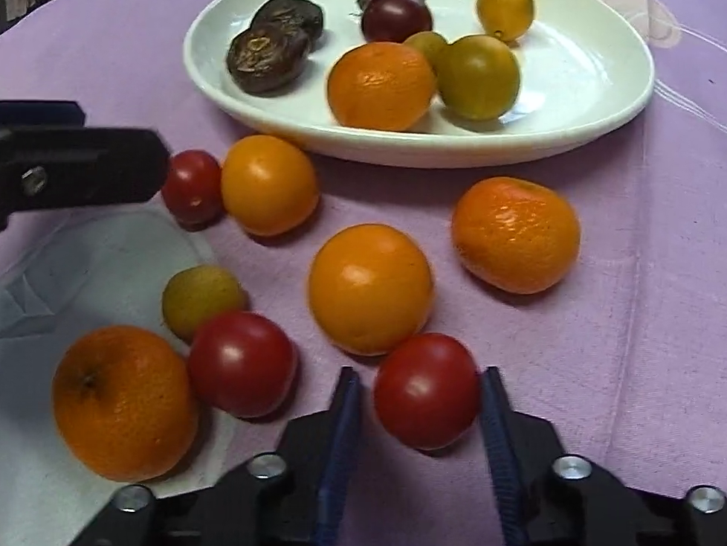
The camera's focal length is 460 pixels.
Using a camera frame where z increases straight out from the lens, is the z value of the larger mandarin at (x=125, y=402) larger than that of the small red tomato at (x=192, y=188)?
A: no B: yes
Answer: A
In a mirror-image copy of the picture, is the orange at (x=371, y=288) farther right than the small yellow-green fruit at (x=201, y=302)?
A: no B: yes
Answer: A
